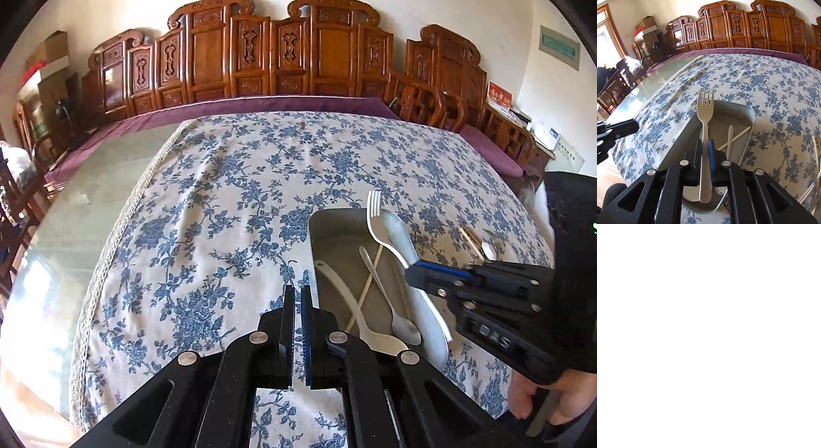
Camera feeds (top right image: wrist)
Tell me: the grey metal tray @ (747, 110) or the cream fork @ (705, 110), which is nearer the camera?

The cream fork

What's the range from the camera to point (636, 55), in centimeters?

144.5 centimeters

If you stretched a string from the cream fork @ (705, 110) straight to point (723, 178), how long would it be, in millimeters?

103 millimeters

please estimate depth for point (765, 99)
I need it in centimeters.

27.5 centimeters

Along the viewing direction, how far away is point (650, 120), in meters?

0.337 meters

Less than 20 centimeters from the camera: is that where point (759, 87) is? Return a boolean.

False

